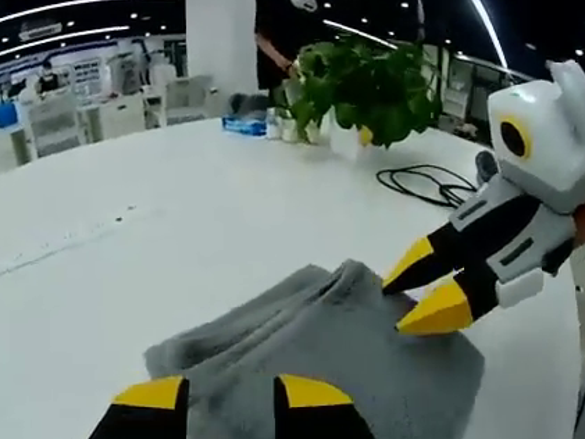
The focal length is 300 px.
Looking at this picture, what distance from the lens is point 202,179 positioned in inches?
19.72

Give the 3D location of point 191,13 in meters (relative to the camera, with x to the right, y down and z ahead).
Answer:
(-1.215, -2.857, 3.110)

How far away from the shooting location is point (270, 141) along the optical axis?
0.78m

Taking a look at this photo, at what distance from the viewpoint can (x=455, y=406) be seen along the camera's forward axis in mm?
151

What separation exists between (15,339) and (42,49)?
6840mm

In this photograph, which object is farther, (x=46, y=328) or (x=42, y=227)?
(x=42, y=227)

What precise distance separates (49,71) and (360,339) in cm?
685.3

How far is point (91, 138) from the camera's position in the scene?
204.0 cm

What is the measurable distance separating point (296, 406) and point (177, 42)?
6.51 m

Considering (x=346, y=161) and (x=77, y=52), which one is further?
(x=77, y=52)

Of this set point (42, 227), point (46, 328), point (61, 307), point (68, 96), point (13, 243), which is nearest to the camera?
point (46, 328)

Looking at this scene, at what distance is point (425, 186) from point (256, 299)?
0.49 meters

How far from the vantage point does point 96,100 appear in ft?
7.09

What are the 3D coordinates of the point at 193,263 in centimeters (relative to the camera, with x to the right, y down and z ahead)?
(-10.3, 4.5, 29.4)

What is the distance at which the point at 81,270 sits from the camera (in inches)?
10.21

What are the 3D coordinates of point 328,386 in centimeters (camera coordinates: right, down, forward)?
(1.5, 6.1, 9.5)

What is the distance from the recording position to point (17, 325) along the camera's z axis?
0.17m

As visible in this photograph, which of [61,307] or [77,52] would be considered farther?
[77,52]

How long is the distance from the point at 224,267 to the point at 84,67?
667.7 centimetres

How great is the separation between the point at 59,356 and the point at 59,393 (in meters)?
0.04

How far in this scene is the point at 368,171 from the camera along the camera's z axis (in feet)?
2.04

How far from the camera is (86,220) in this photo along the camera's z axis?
1.153ft

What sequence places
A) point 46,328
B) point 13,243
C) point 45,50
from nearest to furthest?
point 46,328 → point 13,243 → point 45,50
